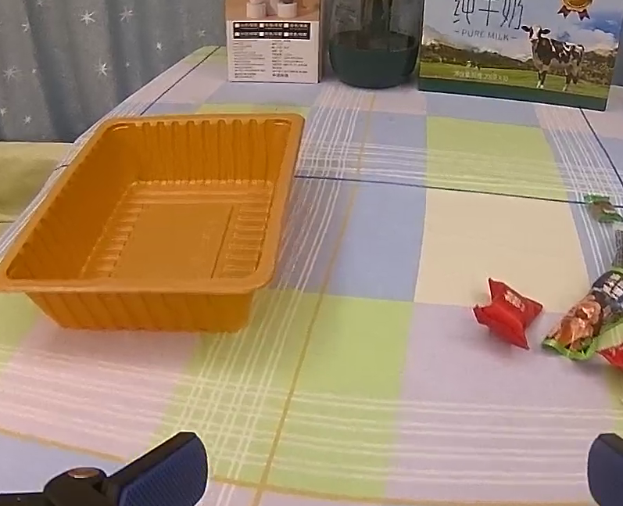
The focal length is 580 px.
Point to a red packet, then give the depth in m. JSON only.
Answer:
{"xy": [508, 312], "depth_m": 0.384}

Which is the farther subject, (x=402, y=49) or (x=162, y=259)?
(x=402, y=49)

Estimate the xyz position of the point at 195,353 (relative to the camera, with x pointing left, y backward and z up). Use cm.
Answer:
(8.2, -40.2, -6.9)

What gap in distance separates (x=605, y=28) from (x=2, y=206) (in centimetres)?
119.4

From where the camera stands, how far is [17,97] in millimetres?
1184

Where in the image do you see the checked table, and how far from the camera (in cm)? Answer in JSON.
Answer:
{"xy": [383, 420], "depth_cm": 35.0}

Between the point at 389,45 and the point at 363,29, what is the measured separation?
43 millimetres

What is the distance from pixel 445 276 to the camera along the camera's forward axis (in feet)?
1.517

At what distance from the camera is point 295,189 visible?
0.573 meters

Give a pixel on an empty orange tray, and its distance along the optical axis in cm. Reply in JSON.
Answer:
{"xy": [156, 224], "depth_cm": 53.4}

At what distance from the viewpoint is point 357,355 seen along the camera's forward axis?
0.397 m

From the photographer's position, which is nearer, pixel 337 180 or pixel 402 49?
pixel 337 180

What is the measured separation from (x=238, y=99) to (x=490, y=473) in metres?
0.597

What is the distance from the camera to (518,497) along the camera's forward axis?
0.298 metres

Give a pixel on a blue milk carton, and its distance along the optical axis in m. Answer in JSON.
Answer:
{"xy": [524, 29], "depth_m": 0.698}

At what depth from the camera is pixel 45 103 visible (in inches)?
47.40

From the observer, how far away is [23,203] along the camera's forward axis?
3.762 feet

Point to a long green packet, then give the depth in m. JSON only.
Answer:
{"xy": [598, 314], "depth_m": 0.383}

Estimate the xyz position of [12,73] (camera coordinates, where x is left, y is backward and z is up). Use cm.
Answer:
(67.9, -114.6, 40.6)

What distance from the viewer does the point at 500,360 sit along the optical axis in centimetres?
38.6

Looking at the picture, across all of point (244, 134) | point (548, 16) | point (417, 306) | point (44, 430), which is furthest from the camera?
point (548, 16)

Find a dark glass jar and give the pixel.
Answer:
[377, 29]

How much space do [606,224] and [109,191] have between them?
1.598 ft
